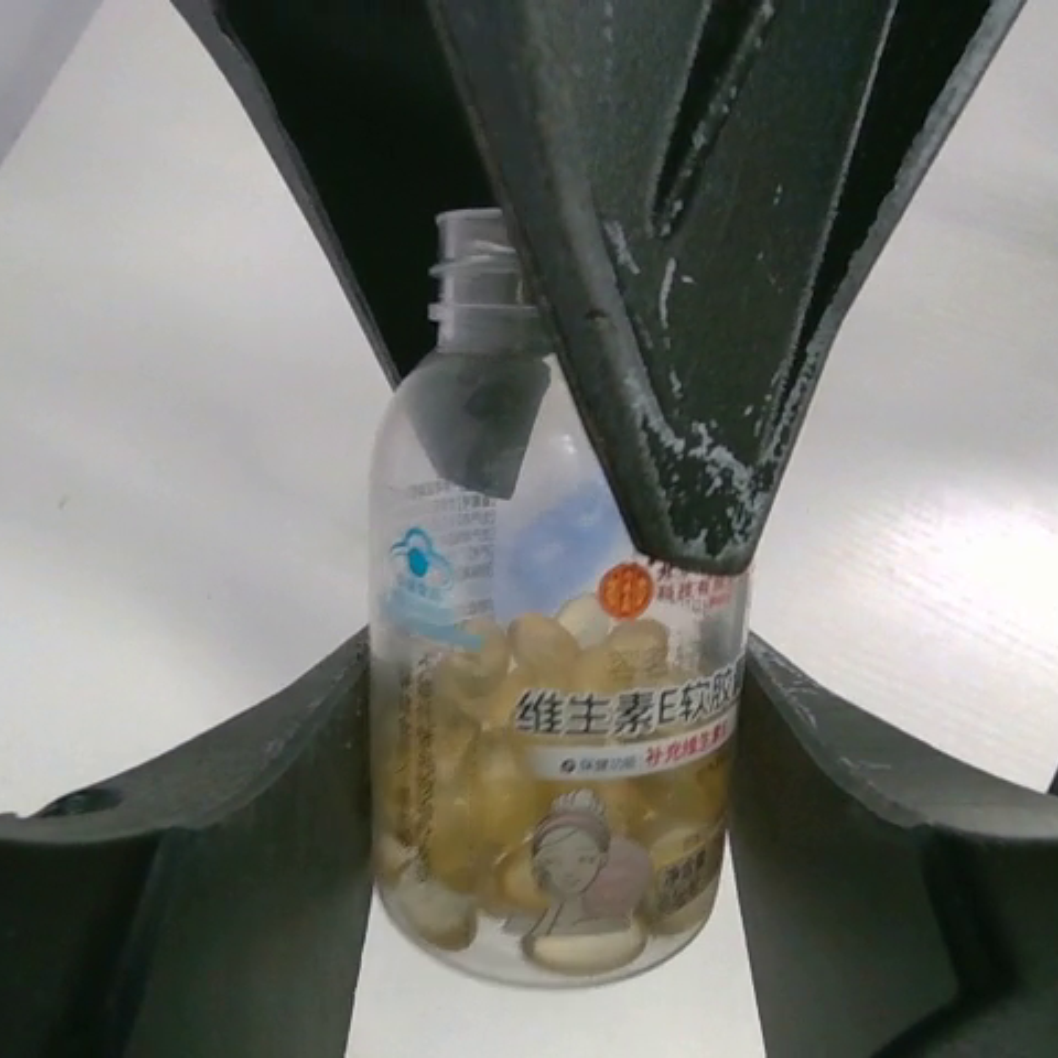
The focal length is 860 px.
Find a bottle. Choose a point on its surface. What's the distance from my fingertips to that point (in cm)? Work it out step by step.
Where the fingertips would meet: at (556, 638), depth ≈ 14.9 cm
Bottle: at (556, 671), depth ≈ 9.9 cm
Ahead = object depth - fingertip depth = 9.9 - 14.9 = -5.0 cm
Right of the fingertips ≈ 0.1 cm
Down from the fingertips ≈ -0.2 cm
Distance = √(ahead² + right² + down²) = √((-5.0)² + 0.1² + (-0.2)²) = 5.0 cm
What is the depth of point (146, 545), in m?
0.484
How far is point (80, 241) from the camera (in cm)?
52.9
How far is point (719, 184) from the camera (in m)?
0.083
